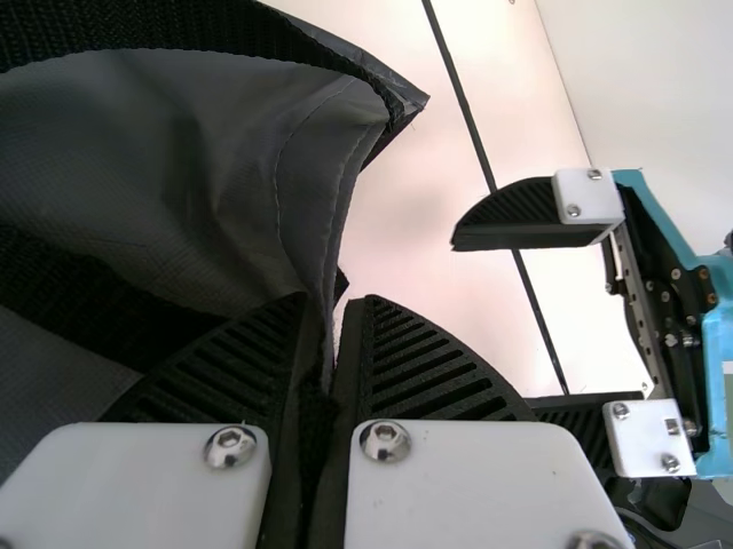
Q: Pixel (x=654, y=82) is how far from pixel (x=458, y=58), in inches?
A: Approximately 12.7 in.
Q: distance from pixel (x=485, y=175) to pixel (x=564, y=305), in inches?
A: Approximately 8.6 in.
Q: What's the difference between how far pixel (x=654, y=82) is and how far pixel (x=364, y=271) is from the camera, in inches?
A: Approximately 9.6 in.
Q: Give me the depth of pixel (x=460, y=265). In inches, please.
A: Approximately 19.8 in.
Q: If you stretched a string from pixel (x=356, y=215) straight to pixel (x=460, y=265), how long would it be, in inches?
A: Approximately 5.8 in.
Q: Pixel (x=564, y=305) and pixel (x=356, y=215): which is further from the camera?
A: Pixel (x=564, y=305).
